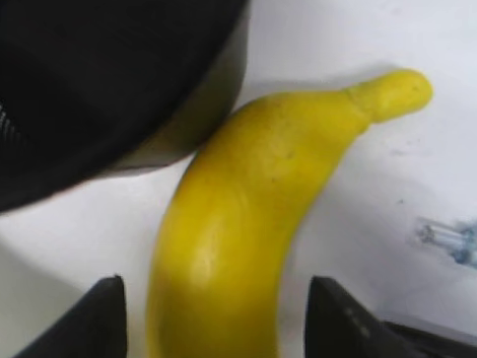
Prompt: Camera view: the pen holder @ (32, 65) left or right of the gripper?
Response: left

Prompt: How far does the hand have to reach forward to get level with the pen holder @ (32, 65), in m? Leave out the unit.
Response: 0.052

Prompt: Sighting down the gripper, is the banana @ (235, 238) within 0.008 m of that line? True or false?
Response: false

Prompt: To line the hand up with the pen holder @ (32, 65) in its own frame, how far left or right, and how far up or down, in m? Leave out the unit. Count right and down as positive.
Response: (-0.054, -0.054)

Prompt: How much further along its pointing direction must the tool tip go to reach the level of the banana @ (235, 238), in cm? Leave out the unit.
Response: 0.9

